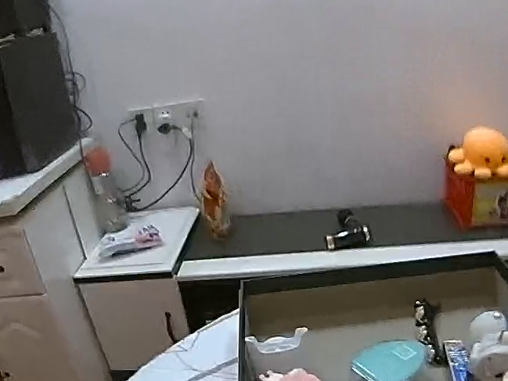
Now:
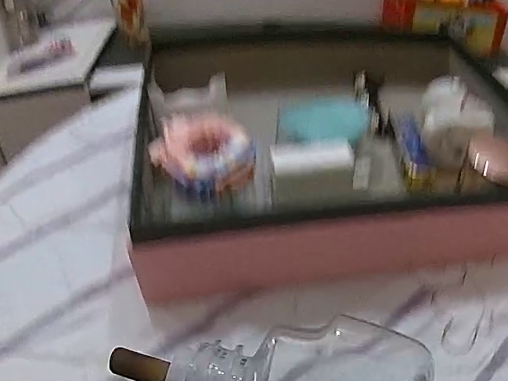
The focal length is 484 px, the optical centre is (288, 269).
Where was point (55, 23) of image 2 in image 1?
[142, 210]
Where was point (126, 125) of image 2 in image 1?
[225, 354]
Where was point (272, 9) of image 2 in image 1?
[343, 196]
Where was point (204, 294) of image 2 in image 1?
out of view
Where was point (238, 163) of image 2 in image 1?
out of view
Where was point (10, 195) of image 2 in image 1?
out of view
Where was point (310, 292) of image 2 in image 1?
out of view
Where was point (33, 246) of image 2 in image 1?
out of view
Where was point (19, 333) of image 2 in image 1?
out of view
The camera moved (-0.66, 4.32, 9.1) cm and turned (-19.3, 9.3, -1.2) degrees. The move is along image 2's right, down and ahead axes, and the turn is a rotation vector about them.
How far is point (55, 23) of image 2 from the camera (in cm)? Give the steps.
Same point in image 1: (142, 210)
Lens distortion: too large to triangulate
Depth ≈ 120.9 cm
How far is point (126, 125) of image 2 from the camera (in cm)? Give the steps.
Same point in image 1: (225, 354)
Lens distortion: too large to triangulate
Depth ≈ 38.0 cm
